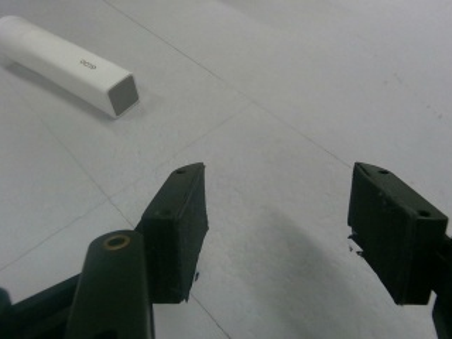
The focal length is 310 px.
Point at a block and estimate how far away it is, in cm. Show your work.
Location: (65, 64)
Edge pixels: (55, 82), (75, 44)
Apparent size = √((75 - 55)² + (82 - 44)²) = 43 px
Real size ≈ 2.3 cm
Depth = focal length × real size / apparent size = 310 × 2.3 / 43 = 16.6 cm
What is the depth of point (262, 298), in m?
0.113
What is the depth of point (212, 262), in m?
0.120
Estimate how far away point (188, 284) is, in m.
0.076
